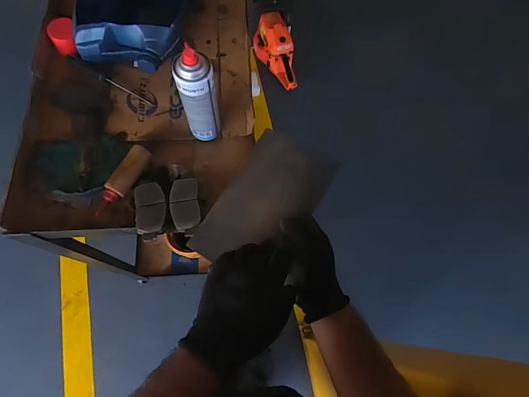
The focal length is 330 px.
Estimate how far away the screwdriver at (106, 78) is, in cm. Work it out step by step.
Edge pixels: (69, 56), (151, 105)
Actual size across the line of sight: about 22.0 cm
Apparent size = sqrt((151 - 69)^2 + (105 - 56)^2) = 96 px
Distance from the camera = focal length * actual size / apparent size = 330 * 22.0 / 96 = 75.6 cm
